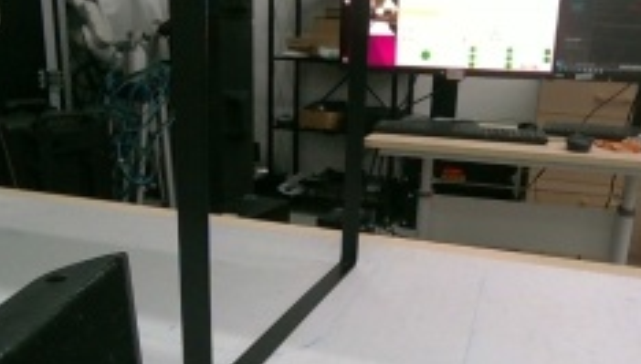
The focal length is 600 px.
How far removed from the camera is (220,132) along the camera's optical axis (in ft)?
8.072

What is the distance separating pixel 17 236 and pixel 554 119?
219.2 cm

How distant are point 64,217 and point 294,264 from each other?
0.218 meters

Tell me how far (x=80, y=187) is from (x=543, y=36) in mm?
1634

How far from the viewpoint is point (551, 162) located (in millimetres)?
1209

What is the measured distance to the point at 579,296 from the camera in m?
0.368

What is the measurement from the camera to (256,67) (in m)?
3.365

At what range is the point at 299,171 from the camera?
3.473 meters

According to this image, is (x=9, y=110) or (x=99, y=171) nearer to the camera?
(x=9, y=110)

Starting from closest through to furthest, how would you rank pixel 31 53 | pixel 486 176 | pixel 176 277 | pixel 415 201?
1. pixel 176 277
2. pixel 31 53
3. pixel 486 176
4. pixel 415 201

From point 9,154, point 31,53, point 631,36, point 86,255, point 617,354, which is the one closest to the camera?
point 617,354

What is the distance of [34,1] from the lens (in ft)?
7.165

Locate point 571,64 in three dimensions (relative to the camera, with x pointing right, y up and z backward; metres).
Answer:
(0.668, 0.312, -1.561)

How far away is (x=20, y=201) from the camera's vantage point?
562 millimetres

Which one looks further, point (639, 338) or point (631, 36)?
point (631, 36)

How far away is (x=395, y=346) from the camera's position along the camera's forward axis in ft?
0.969

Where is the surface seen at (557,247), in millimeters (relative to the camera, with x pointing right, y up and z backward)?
(672, -185, -1622)

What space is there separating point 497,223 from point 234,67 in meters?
1.333

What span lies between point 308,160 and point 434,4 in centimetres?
187.9

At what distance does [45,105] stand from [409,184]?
5.145 feet

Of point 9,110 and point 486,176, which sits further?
point 486,176

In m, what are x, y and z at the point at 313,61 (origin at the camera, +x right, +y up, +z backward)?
(-0.026, 0.610, -3.130)

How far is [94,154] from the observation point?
7.311 feet
